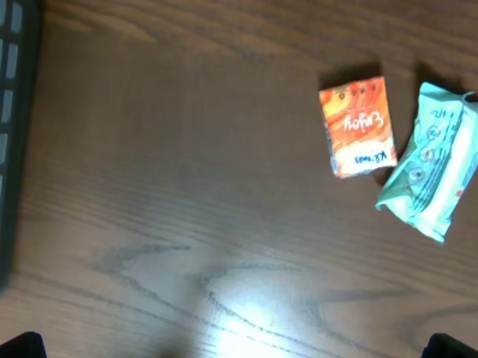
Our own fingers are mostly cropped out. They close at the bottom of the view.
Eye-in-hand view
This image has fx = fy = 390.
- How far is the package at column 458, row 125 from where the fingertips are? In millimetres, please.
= 313
